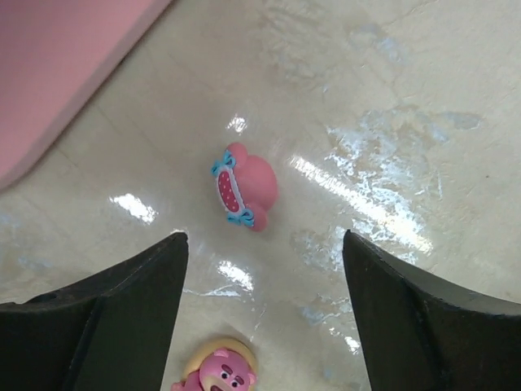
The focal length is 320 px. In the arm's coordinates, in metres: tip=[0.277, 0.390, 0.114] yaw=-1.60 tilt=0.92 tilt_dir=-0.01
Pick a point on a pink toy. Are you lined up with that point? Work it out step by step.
Pink toy: pixel (245, 177)
Spot straight below the gripper: (269, 229)
Gap right in the image ≈ -0.013 m
Gap up in the image ≈ 0.035 m
Image right, in the arm's axes = (cos(yaw), sin(yaw)) = (cos(-1.60), sin(-1.60)) = (-0.029, -1.000)
Image up, in the arm's axes = (-sin(yaw), cos(yaw)) = (1.000, -0.029)
Move = gap right * image right + gap up * image up = -0.013 * (-0.029, -1.000) + 0.035 * (1.000, -0.029) = (0.035, 0.012) m
New position = tip + move = (0.277, 0.390) + (0.035, 0.012) = (0.312, 0.402) m
Length of the move = sqrt(0.035^2 + 0.012^2) = 0.037 m
Lined up (within 0.02 m)? 0.037 >= 0.02, so no
